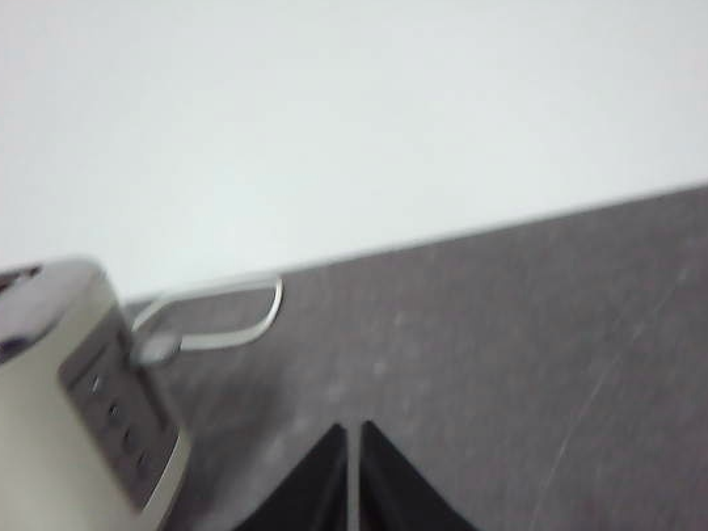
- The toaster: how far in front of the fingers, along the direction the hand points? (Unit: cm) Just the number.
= 15.8
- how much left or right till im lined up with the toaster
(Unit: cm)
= left by 15.6
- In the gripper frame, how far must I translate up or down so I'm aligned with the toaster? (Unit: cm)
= down by 12.0
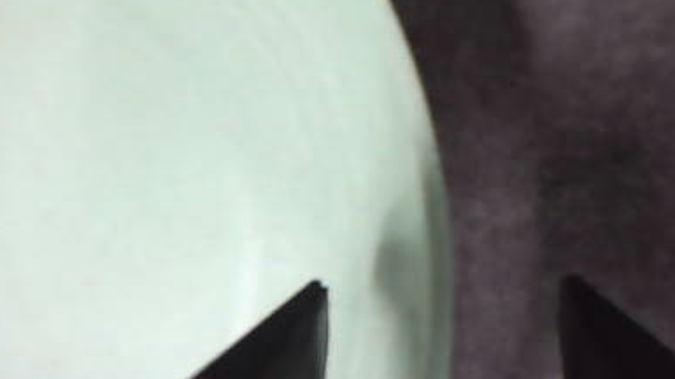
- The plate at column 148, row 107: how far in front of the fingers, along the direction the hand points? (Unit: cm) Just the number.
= 3.7
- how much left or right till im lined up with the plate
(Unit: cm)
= left by 5.6
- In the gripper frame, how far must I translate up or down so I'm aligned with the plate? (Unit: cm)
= up by 1.9
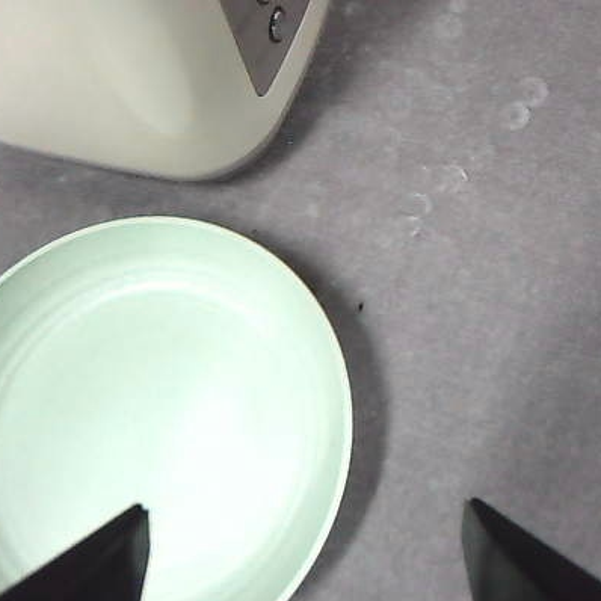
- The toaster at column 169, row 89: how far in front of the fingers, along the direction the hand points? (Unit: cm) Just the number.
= 18.1
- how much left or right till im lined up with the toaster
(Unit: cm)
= left by 5.3
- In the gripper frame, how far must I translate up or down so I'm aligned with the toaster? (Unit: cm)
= up by 7.4
